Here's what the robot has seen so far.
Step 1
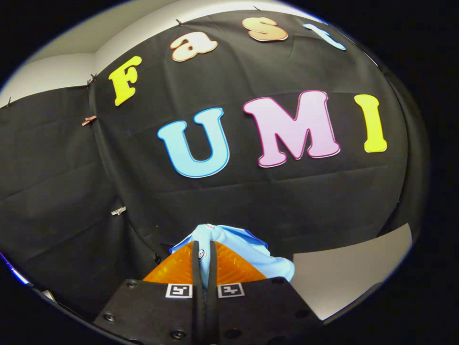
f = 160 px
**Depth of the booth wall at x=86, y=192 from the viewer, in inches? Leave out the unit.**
22.7

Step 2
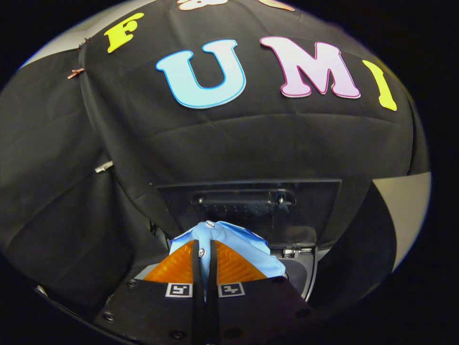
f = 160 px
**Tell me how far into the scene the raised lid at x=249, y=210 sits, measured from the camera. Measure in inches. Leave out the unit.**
11.2

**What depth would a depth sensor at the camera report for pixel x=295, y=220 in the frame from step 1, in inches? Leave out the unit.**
26.6

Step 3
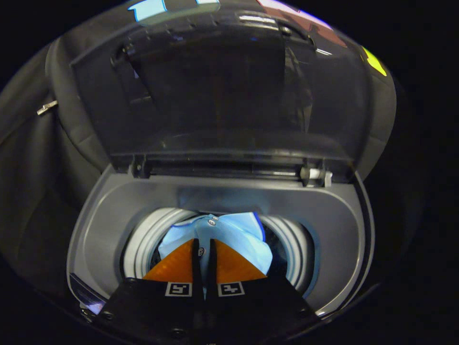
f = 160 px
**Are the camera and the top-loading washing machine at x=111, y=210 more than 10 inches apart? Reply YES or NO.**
NO.

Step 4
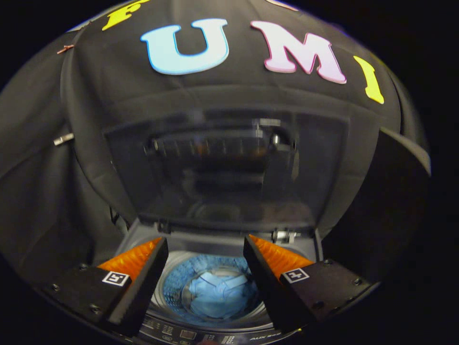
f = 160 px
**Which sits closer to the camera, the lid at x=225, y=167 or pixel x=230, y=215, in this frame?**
lid at x=225, y=167

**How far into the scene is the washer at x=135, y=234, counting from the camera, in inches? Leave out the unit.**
10.0

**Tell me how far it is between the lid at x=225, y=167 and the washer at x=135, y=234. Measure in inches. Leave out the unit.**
9.6

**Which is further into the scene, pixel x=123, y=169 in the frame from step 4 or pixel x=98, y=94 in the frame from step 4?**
pixel x=98, y=94 in the frame from step 4

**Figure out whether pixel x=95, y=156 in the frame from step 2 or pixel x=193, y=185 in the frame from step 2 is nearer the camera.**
pixel x=193, y=185 in the frame from step 2

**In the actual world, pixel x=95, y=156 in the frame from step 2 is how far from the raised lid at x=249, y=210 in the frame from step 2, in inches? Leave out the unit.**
29.4

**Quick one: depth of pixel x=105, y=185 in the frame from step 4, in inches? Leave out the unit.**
24.3

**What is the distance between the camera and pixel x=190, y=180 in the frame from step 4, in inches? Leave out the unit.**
8.8

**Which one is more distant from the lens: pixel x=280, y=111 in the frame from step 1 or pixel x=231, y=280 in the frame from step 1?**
pixel x=280, y=111 in the frame from step 1

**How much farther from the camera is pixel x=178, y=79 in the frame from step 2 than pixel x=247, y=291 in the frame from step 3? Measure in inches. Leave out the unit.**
15.5

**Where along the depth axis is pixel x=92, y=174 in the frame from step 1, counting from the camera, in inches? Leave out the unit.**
24.7

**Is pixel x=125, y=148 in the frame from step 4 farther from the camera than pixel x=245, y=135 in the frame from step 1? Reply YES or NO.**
NO.

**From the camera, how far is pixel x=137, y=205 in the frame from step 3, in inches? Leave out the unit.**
7.7

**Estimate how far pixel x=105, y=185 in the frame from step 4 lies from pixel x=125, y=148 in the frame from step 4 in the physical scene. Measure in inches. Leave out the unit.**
25.1

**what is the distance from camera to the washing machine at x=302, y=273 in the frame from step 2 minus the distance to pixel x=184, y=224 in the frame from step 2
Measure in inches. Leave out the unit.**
-4.7

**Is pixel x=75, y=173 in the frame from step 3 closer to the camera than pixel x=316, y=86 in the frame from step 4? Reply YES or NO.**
NO.

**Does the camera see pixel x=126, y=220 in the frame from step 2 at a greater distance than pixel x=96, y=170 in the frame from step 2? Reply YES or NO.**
YES.

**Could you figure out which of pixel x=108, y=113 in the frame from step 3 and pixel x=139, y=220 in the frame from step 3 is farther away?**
pixel x=139, y=220 in the frame from step 3

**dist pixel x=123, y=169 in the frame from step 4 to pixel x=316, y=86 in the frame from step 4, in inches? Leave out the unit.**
25.1

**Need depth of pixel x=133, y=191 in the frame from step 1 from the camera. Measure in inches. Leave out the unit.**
31.6

